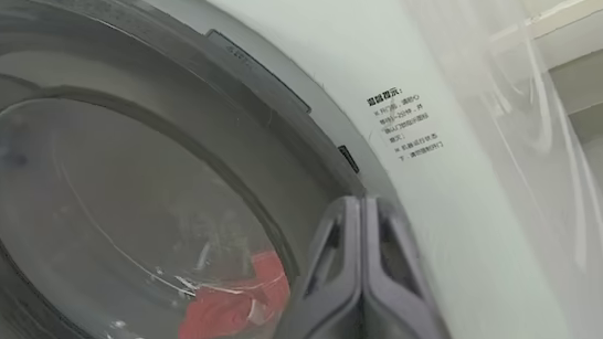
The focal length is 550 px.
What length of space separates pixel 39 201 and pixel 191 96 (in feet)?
1.003

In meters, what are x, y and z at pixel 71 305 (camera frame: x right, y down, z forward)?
(-0.227, 0.132, 0.558)

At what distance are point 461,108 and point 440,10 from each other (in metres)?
0.067

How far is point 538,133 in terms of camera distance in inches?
18.02

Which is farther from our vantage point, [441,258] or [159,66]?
[441,258]

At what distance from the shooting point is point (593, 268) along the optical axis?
466 mm

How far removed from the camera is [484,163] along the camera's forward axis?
30.9 centimetres

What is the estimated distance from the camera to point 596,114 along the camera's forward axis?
0.962m

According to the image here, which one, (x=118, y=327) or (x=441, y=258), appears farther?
(x=118, y=327)

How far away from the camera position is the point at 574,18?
969mm

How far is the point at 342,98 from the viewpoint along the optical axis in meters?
0.316

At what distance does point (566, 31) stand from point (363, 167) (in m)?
0.902

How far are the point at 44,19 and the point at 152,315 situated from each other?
36.4cm

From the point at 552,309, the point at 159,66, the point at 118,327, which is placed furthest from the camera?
the point at 118,327

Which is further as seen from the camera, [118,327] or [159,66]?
[118,327]

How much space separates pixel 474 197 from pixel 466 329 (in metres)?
0.114

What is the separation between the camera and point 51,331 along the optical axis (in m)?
0.559

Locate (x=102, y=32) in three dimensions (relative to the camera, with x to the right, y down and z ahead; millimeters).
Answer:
(-107, -74, 291)

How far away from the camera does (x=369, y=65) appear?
0.299 m

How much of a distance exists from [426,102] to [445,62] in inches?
0.97

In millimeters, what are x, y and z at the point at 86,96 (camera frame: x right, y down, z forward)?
(-137, -47, 350)

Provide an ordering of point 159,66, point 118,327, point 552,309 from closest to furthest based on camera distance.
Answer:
point 159,66
point 552,309
point 118,327

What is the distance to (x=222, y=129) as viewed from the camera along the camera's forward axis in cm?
30.8
